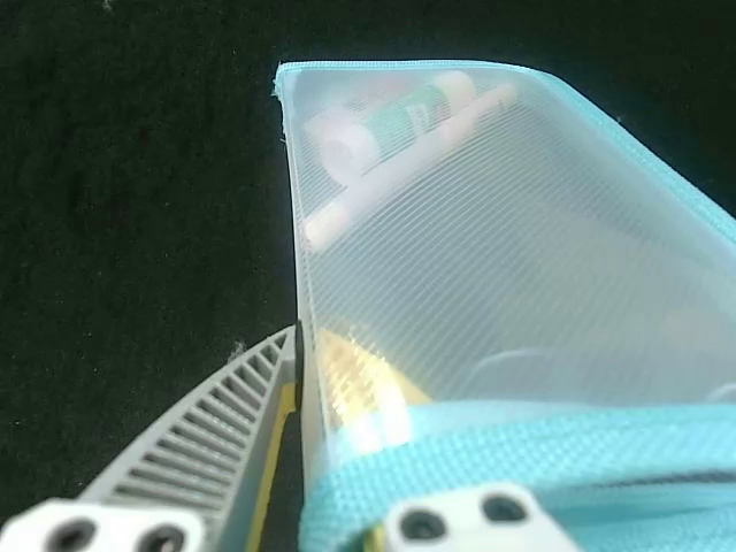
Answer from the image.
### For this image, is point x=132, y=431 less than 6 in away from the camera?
Nope.

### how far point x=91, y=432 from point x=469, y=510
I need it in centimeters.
20.1 cm.

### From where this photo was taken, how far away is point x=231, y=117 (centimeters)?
24.9 cm.

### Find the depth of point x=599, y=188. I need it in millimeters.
224 mm.

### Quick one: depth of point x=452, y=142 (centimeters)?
23.5 cm.

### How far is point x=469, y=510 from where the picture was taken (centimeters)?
7.0 cm.

